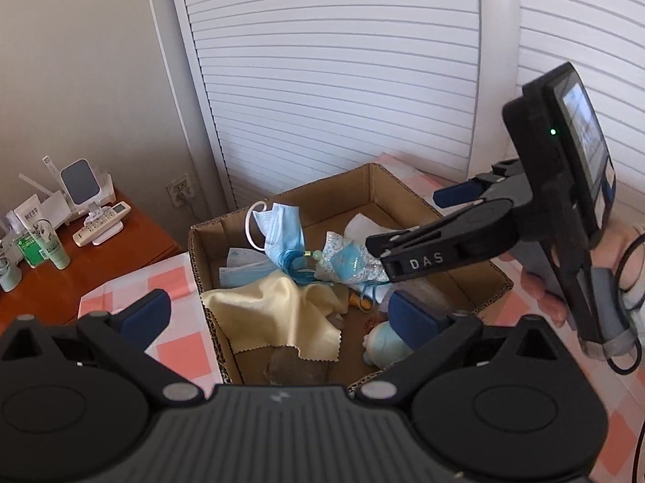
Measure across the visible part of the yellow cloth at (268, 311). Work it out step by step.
Real size ≈ 10.8 cm
Edge pixels: (206, 306), (325, 317)
Size in the image = √((325 - 206)² + (317 - 306)²) = 120 px
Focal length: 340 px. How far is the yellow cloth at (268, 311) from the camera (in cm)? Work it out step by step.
Depth = focal length × real size / size in the image = 340 × 10.8 / 120 = 30.6 cm
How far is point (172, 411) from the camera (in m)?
0.052
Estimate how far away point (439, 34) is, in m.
0.386
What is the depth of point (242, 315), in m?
0.303
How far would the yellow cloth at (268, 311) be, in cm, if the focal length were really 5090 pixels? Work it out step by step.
Depth = focal length × real size / size in the image = 5090 × 10.8 / 120 = 458.1 cm
